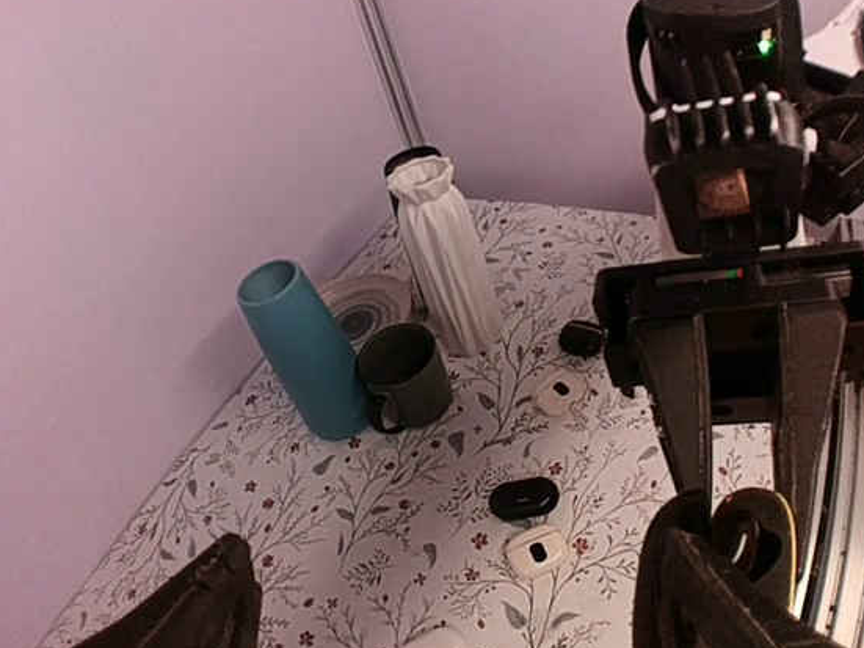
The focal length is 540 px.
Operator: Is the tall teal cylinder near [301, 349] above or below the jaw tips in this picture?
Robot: above
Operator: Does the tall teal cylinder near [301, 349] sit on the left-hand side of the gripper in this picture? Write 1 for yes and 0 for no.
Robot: 1
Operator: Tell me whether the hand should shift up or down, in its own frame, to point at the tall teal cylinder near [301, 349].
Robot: down
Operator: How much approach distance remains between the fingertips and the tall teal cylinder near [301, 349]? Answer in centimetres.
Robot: 38.1 cm
